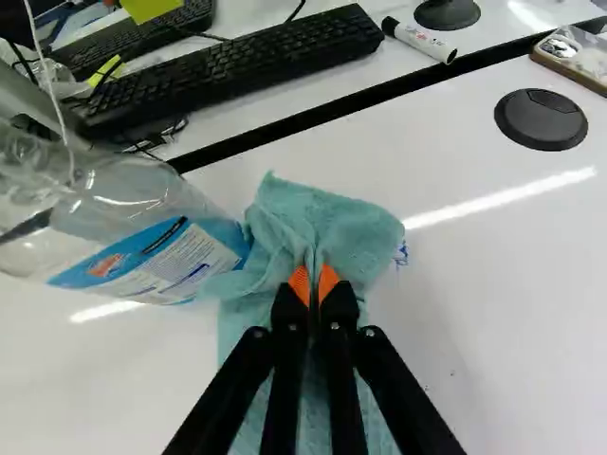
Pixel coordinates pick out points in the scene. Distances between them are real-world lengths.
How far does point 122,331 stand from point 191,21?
535 mm

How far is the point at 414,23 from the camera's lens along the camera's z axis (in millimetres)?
323

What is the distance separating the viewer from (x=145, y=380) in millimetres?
208

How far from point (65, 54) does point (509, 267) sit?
2.875ft

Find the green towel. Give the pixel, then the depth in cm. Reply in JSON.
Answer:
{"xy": [327, 226], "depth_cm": 16.2}

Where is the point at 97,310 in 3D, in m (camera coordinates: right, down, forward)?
(-0.236, 0.082, 0.244)

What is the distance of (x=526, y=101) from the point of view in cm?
24.5

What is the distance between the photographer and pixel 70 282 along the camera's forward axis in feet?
0.429

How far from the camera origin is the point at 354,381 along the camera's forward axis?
0.322 ft

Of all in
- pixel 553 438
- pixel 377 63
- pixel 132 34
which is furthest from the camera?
pixel 132 34

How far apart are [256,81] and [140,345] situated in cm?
34.9

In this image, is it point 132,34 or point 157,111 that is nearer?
point 157,111

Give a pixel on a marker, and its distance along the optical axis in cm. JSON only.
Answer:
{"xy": [419, 40], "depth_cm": 28.7}

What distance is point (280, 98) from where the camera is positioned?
314 millimetres

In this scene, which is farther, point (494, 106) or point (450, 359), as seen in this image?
point (494, 106)

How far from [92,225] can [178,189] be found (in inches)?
1.88

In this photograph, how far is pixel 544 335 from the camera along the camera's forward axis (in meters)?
0.169

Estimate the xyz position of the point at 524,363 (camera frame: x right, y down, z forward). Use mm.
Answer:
(160, 96, 165)

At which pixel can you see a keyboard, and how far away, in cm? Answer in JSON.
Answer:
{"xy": [237, 68], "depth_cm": 30.9}

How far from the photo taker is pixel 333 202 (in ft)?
0.558

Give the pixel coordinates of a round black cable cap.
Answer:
(541, 119)
